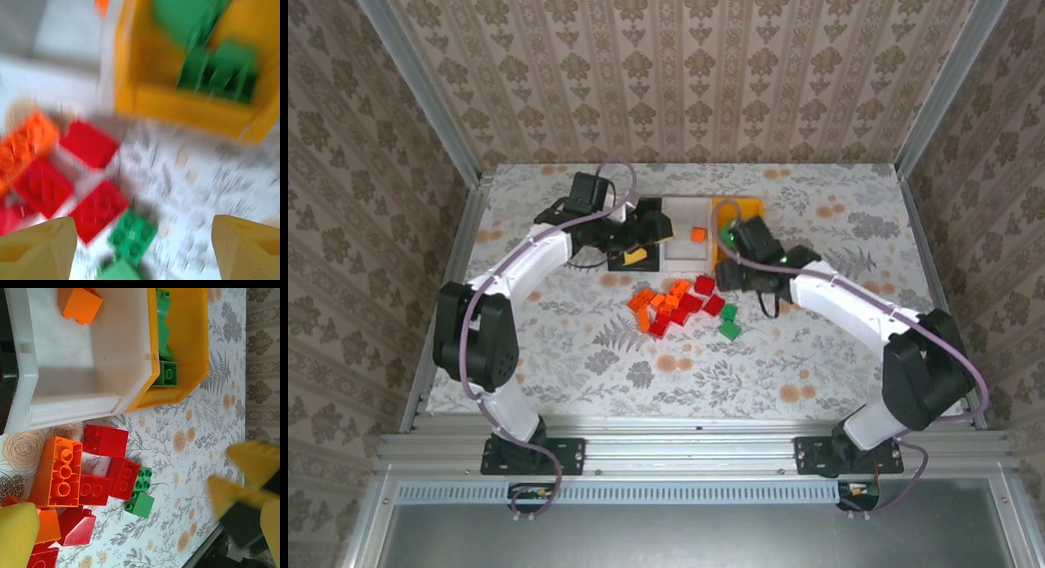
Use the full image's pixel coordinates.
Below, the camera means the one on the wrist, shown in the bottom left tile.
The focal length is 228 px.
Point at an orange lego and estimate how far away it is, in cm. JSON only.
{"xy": [78, 302], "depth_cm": 21.3}
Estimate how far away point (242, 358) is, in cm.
61.3
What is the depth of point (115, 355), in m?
0.233
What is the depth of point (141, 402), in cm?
27.4
